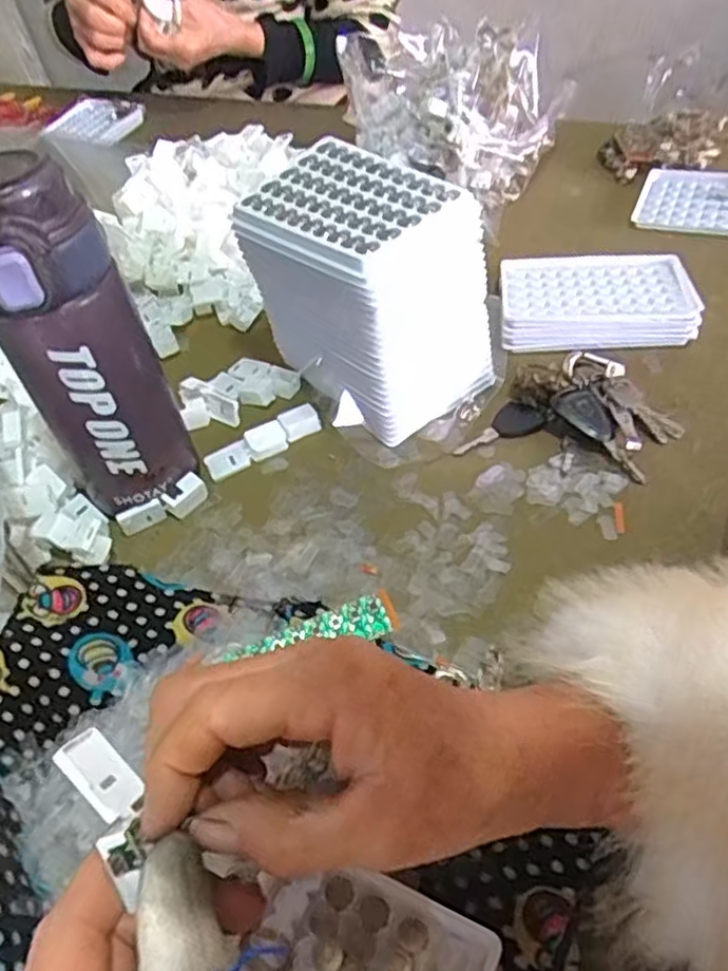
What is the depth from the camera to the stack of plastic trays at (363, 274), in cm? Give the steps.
Opposite edges: (374, 153), (376, 438)
True size parallel to the image plane: about 18.4 cm
Size in pixels = sqrt((376 - 374)^2 + (438 - 153)^2) = 285 px
Focal length: about 720 px
Distance from the camera = focal length * true size / size in pixels = 720 * 18.4 / 285 = 46.5 cm
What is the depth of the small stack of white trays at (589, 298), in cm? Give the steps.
Opposite edges: (501, 310), (703, 303)
True size parallel to the image plane: about 14.7 cm
Size in pixels = sqrt((703 - 501)^2 + (310 - 303)^2) = 202 px
Distance from the camera = focal length * true size / size in pixels = 720 * 14.7 / 202 = 52.4 cm
